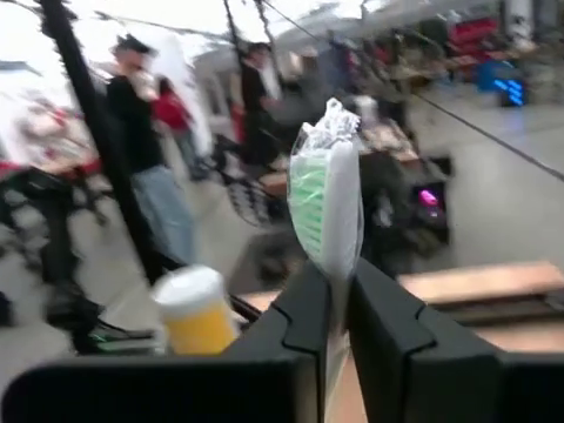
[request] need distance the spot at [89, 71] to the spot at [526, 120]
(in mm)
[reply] 5729mm
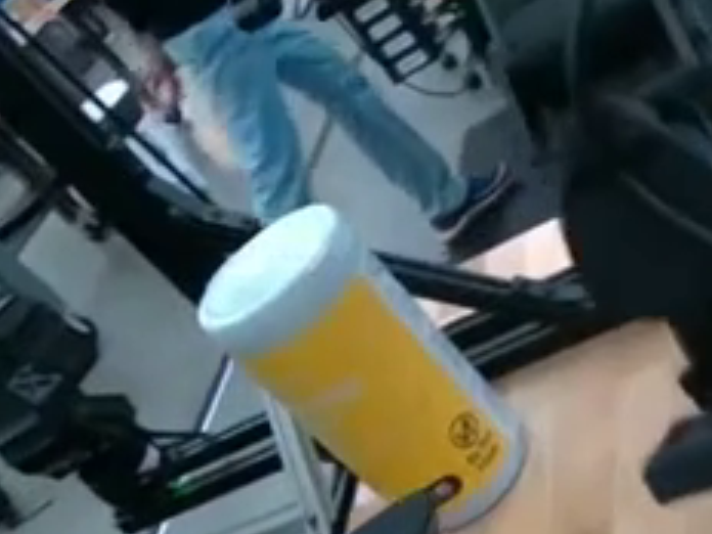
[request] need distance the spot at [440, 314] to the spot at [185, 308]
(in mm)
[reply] 3291mm
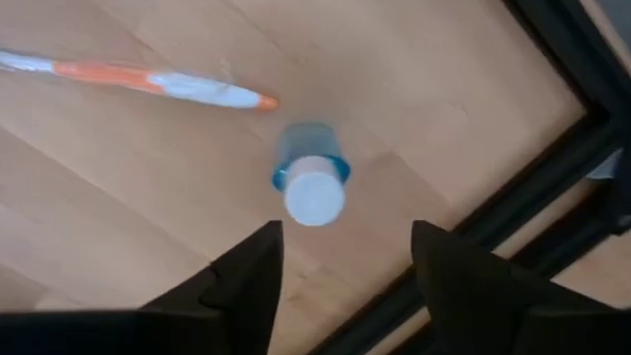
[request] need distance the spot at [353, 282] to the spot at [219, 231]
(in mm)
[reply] 106mm
